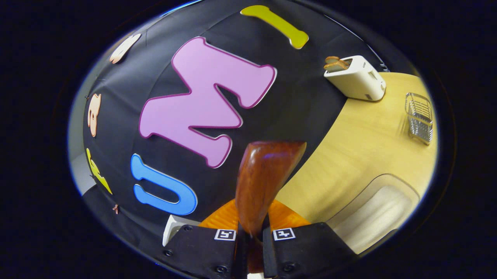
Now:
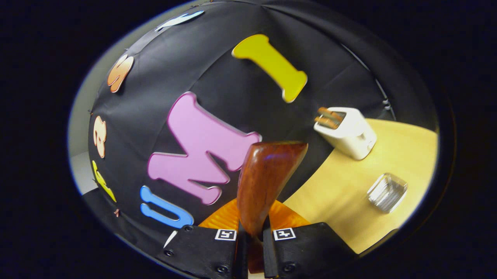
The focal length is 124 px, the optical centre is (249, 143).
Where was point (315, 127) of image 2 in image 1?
[325, 75]
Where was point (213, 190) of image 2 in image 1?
[222, 141]
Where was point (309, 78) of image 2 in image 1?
[310, 37]
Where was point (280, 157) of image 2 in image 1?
on the gripper
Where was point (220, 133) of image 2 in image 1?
[231, 66]
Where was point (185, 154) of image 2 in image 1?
[188, 91]
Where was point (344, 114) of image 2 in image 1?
[350, 60]
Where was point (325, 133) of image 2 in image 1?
[337, 75]
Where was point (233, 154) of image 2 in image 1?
[246, 87]
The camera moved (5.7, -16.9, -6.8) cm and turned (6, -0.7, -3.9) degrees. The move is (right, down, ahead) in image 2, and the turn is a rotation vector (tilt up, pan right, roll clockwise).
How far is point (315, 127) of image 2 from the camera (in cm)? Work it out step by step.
Same point in image 1: (325, 75)
Lens distortion: too large to triangulate
Depth ≈ 44.5 cm
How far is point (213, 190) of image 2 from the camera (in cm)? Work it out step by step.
Same point in image 1: (222, 141)
Lens distortion: too large to triangulate
Depth ≈ 40.8 cm
